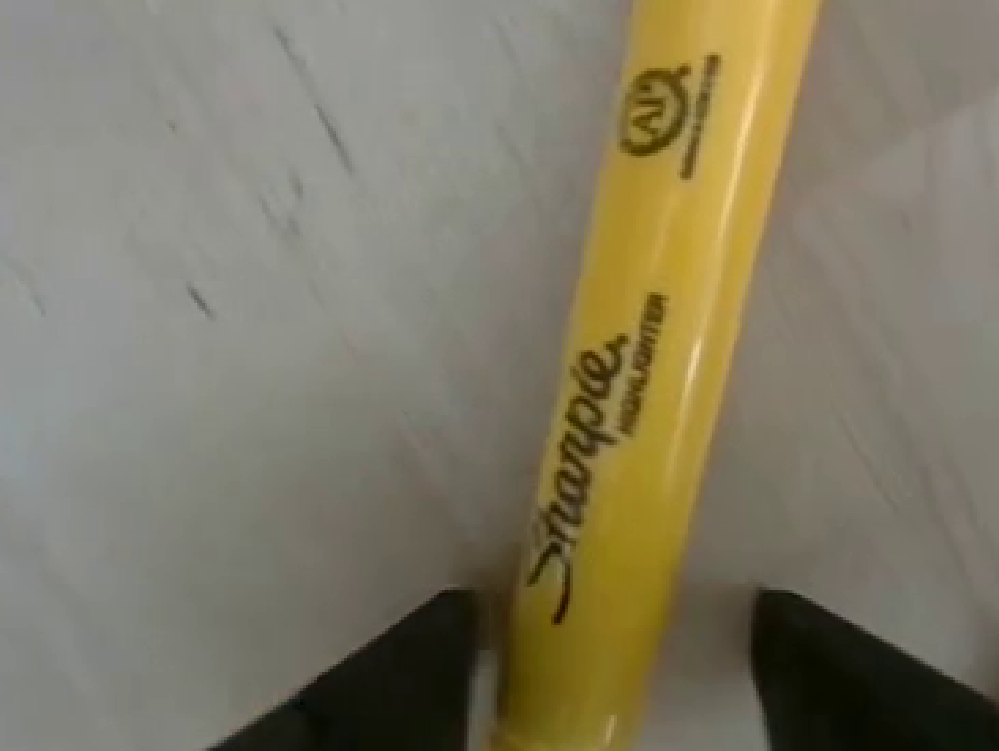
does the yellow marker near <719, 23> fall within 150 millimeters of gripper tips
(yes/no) yes
